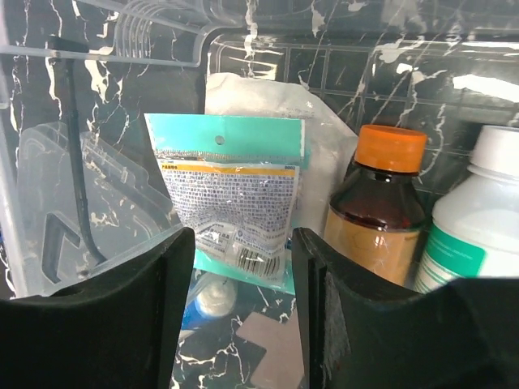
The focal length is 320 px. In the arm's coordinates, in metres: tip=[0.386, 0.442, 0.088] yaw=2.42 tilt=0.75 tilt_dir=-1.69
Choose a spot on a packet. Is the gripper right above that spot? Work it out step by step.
Packet: at (231, 168)
Spot straight below the gripper: (261, 220)
Offset right in the image ≈ -0.014 m
Offset up in the image ≈ 0.028 m
Image right, in the arm's axes = (cos(yaw), sin(yaw)) = (cos(2.42), sin(2.42)) = (-0.751, 0.661)
Image up, in the arm's axes = (-sin(yaw), cos(yaw)) = (-0.661, -0.751)
Move = offset right * image right + offset up * image up = -0.014 * (-0.751, 0.661) + 0.028 * (-0.661, -0.751) = (-0.008, -0.030) m
New position = tip + move = (0.386, 0.442) + (-0.008, -0.030) = (0.378, 0.412) m
Distance to move = sqrt((-0.008)^2 + (-0.030)^2) = 0.031 m
Lined up (within 0.02 m)? 0.031 >= 0.02, so no
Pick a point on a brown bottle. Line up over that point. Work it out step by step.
Brown bottle: at (375, 219)
Spot straight below the gripper: (261, 220)
Offset right in the image ≈ 0.056 m
Offset up in the image ≈ 0.011 m
Image right, in the arm's axes = (cos(yaw), sin(yaw)) = (cos(2.42), sin(2.42)) = (-0.751, 0.661)
Image up, in the arm's axes = (-sin(yaw), cos(yaw)) = (-0.661, -0.751)
Move = offset right * image right + offset up * image up = 0.056 * (-0.751, 0.661) + 0.011 * (-0.661, -0.751) = (-0.049, 0.029) m
New position = tip + move = (0.386, 0.442) + (-0.049, 0.029) = (0.337, 0.471) m
Distance to move = sqrt((-0.049)^2 + 0.029^2) = 0.057 m
Lined up to begin with (within 0.02 m)? 0.057 >= 0.02, so no
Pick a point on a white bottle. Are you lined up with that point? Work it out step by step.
White bottle: at (473, 242)
Spot straight below the gripper: (261, 220)
Offset right in the image ≈ 0.093 m
Offset up in the image ≈ 0.008 m, ignoring height (the point only appears below the landing spot because of the viewpoint)
Image right, in the arm's axes = (cos(yaw), sin(yaw)) = (cos(2.42), sin(2.42)) = (-0.751, 0.661)
Image up, in the arm's axes = (-sin(yaw), cos(yaw)) = (-0.661, -0.751)
Move = offset right * image right + offset up * image up = 0.093 * (-0.751, 0.661) + 0.008 * (-0.661, -0.751) = (-0.075, 0.055) m
New position = tip + move = (0.386, 0.442) + (-0.075, 0.055) = (0.311, 0.497) m
Distance to move = sqrt((-0.075)^2 + 0.055^2) = 0.093 m
Lined up (within 0.02 m)? 0.093 >= 0.02, so no
